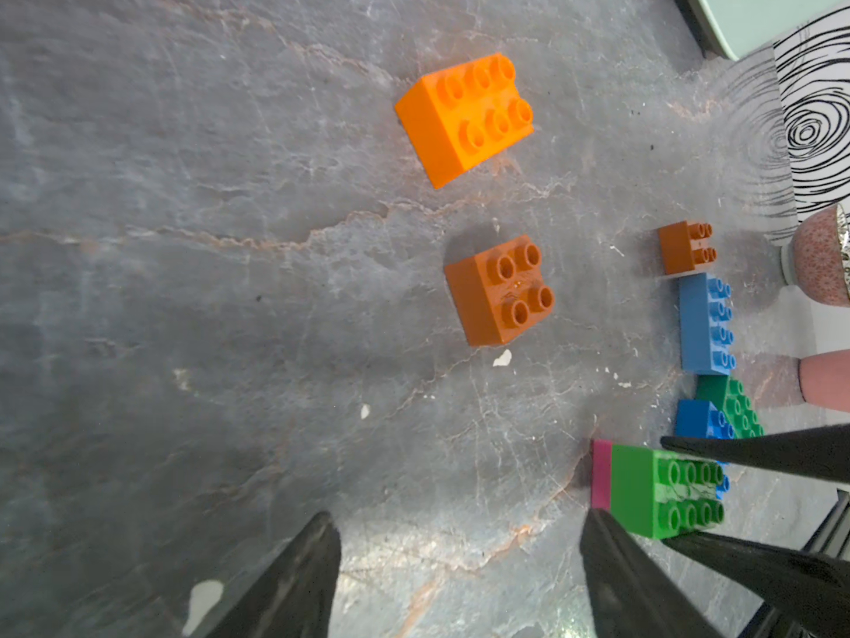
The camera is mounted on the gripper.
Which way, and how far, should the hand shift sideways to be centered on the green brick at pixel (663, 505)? right 8.3 centimeters
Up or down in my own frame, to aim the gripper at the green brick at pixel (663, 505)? down
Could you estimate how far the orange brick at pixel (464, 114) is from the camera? approximately 14.1 centimeters
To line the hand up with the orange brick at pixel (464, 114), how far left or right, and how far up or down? right 0.2 centimeters / up 8.1 centimeters
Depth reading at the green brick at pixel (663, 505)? approximately 15.8 centimeters
